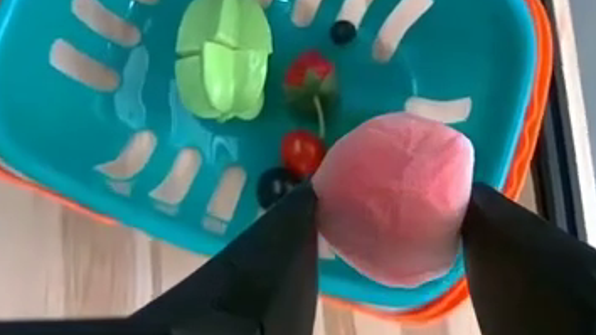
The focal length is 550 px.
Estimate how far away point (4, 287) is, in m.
0.273
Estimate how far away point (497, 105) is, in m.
0.262
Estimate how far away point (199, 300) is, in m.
0.062
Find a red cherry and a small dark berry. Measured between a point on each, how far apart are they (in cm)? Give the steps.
Red cherry: pixel (303, 145), depth ≈ 29.6 cm
Small dark berry: pixel (344, 31), depth ≈ 31.5 cm
Gap across the image ≈ 6.8 cm
Depth gap = 31.5 − 29.6 = 1.9 cm
Straight-line distance = √(gap across the image² + depth gap²) = √(6.8² + 1.9²) = 7.1 cm
